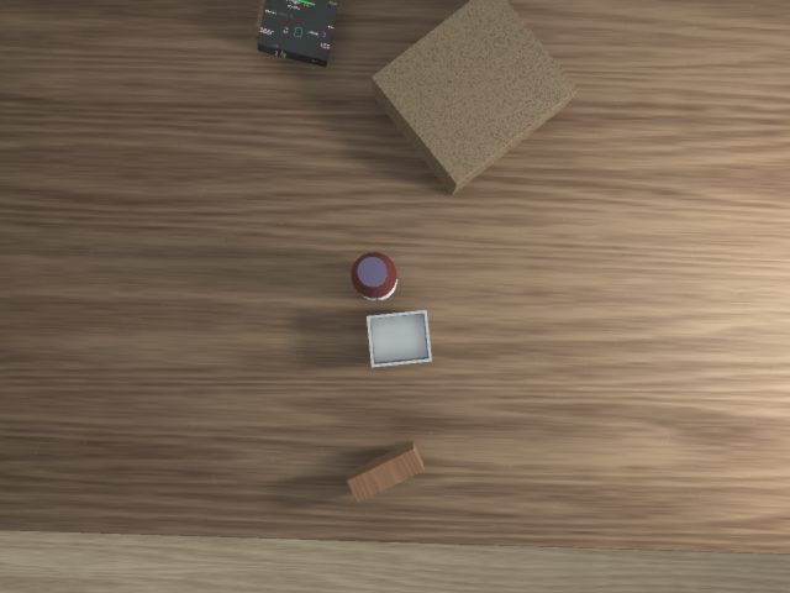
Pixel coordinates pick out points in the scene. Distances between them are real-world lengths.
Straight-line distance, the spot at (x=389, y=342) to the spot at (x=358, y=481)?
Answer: 16.8 cm
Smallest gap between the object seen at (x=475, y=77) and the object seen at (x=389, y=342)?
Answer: 14.8 cm
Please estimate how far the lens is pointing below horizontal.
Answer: 87°
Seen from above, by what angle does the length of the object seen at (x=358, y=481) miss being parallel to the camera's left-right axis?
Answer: 26°
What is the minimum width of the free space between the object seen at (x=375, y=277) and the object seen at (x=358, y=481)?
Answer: 17.6 cm
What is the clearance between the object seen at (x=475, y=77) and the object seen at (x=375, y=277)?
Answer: 11.8 cm
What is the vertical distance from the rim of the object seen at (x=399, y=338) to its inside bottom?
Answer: 4.3 cm
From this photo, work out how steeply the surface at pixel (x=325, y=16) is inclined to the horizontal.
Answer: 11°
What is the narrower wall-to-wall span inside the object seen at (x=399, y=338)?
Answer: 5.4 cm
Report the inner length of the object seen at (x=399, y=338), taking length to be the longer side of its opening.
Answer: 6.4 cm
